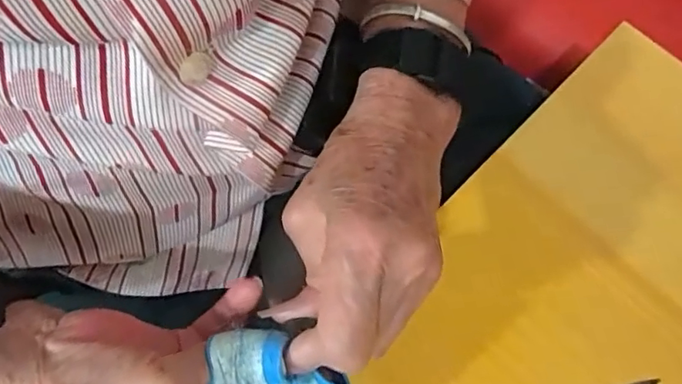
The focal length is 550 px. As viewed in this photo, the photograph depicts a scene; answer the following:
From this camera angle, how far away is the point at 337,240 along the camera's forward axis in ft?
0.67

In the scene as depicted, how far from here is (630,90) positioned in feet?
1.16

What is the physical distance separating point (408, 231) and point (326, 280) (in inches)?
1.40

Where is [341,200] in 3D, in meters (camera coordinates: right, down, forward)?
(0.000, 0.003, 0.213)

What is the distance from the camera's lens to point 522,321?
0.32m

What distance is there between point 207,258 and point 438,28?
20.6 cm

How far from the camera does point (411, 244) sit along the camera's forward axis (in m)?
0.20

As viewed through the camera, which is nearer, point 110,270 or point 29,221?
point 29,221

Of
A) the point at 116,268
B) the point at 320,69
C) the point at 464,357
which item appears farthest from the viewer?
the point at 116,268

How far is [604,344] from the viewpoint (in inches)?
12.23

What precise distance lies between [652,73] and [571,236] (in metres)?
0.12

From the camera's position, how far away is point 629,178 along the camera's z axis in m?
0.34

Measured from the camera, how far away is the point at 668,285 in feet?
1.04

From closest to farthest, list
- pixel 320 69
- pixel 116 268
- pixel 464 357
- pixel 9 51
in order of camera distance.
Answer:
pixel 9 51
pixel 320 69
pixel 464 357
pixel 116 268

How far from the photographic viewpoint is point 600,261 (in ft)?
1.06

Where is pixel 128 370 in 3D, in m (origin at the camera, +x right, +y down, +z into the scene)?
(-0.078, 0.066, 0.201)

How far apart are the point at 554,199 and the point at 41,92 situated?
10.92 inches

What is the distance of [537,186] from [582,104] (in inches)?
2.40

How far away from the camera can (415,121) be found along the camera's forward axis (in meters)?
0.24

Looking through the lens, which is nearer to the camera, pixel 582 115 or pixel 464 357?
pixel 464 357

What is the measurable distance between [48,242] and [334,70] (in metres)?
0.18

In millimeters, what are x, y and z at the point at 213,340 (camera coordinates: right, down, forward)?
(-52, 61, 225)

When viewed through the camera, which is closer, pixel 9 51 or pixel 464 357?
pixel 9 51
